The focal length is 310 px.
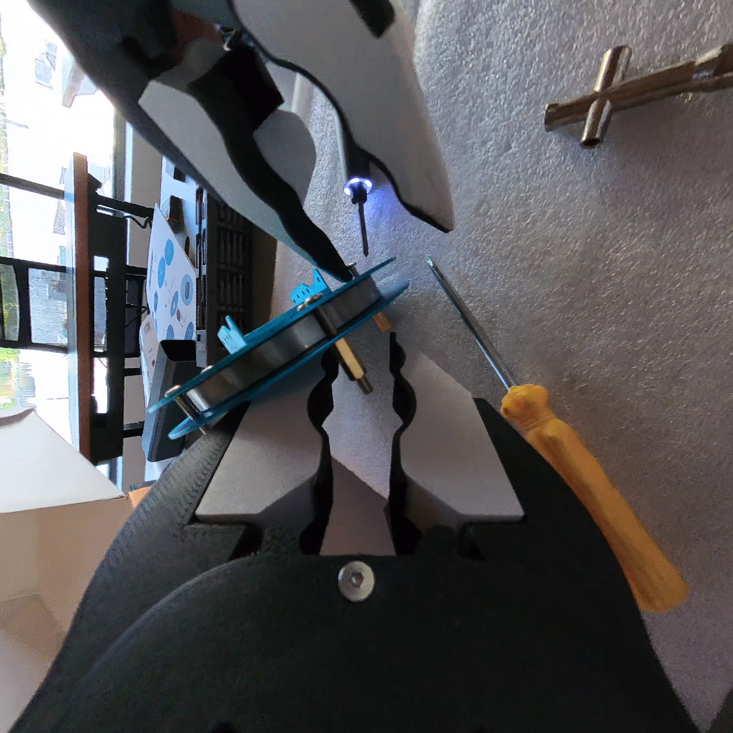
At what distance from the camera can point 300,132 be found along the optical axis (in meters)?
0.151

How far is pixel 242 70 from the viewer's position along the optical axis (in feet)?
0.395

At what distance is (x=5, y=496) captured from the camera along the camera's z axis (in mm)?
270

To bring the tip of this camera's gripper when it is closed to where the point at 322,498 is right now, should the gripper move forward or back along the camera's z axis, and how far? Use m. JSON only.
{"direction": "back", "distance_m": 0.078}

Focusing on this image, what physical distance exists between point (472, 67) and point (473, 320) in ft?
0.364

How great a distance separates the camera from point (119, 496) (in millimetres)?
306

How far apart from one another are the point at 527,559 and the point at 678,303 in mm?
91

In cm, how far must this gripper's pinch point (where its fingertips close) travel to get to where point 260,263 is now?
17.6

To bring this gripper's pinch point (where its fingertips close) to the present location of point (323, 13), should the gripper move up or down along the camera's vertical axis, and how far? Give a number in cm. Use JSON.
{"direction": "up", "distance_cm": 7.6}

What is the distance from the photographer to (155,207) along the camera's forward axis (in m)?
0.458

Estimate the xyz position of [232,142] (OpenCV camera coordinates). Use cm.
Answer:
(-5.1, -8.5, 11.6)

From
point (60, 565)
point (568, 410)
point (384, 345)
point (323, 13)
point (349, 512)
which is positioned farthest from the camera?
point (60, 565)

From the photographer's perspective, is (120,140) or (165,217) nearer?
(165,217)

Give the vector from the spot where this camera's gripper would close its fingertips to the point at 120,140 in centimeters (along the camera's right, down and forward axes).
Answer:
(-203.8, -186.0, 239.9)

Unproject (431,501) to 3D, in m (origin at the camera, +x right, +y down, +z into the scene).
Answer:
(0.014, 0.029, 0.066)

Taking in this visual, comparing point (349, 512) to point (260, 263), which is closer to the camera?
point (349, 512)

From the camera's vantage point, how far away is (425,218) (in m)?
0.123

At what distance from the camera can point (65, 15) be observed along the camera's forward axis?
9.4 centimetres

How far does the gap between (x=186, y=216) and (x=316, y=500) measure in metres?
0.490

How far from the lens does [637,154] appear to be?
9.7 centimetres

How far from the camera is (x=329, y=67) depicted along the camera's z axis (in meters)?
0.087

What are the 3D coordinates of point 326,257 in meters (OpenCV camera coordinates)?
(-0.020, -0.055, 0.154)

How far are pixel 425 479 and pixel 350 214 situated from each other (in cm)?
17.1

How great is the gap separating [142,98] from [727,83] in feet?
0.593

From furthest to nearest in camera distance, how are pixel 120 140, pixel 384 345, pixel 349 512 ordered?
1. pixel 120 140
2. pixel 349 512
3. pixel 384 345

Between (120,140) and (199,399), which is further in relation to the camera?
(120,140)

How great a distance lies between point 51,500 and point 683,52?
47.1 centimetres
